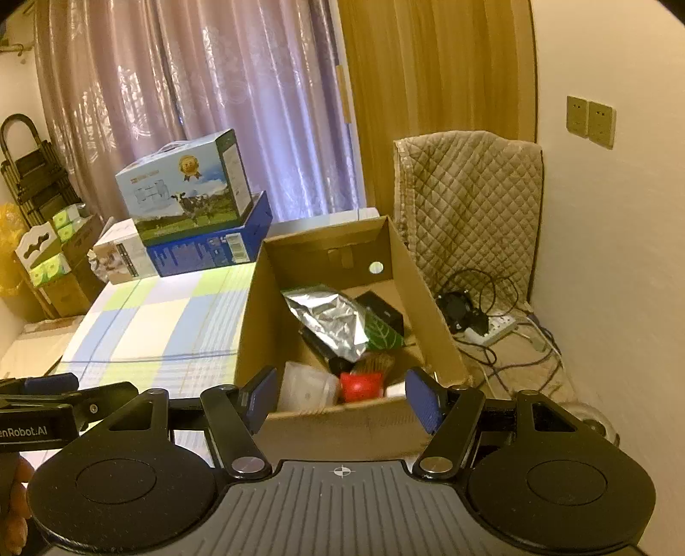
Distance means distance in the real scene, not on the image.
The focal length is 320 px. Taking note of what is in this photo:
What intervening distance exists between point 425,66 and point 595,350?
2.578 ft

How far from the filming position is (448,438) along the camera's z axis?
2.56 inches

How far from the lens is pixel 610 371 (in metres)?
0.517

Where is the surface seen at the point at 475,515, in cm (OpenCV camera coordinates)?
(2.3, 3.8, 4.2)

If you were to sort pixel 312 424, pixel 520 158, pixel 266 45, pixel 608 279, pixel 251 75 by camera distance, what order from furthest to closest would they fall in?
pixel 251 75 > pixel 266 45 > pixel 520 158 > pixel 608 279 > pixel 312 424

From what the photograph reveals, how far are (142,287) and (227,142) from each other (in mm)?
419

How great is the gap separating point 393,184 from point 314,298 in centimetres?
48.5

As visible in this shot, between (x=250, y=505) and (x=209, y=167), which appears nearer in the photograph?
(x=250, y=505)

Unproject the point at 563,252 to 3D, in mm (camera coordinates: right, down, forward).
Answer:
(579, -109, 685)

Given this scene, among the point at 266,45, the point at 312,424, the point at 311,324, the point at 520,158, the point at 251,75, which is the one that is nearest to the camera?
the point at 312,424

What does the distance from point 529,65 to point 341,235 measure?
2.286 feet

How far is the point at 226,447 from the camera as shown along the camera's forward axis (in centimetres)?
6.1

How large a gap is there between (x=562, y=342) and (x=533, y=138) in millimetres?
568

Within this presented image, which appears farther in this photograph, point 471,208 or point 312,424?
point 471,208

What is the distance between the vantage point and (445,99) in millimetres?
644

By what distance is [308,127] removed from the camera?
136.9cm

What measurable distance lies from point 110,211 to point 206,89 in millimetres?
897

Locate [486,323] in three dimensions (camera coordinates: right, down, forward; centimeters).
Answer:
(40.2, 8.0, 81.8)

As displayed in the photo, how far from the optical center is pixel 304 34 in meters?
1.065

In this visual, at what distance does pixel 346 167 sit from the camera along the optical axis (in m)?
1.483

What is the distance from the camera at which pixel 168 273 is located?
2.343ft

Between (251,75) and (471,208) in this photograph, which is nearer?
(471,208)

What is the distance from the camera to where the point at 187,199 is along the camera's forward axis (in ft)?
1.977
